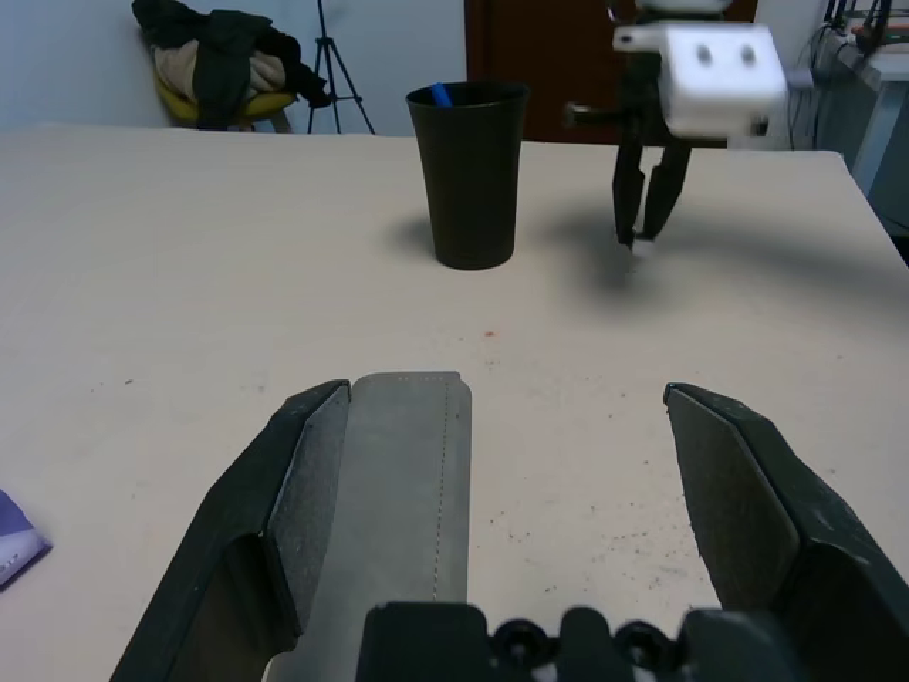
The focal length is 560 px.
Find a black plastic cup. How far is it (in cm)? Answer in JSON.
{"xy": [469, 141], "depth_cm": 34.3}
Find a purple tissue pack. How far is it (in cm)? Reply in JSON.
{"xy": [23, 546], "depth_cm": 21.2}
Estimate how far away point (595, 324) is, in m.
0.336
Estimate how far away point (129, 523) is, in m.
0.234
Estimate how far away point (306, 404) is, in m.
0.104
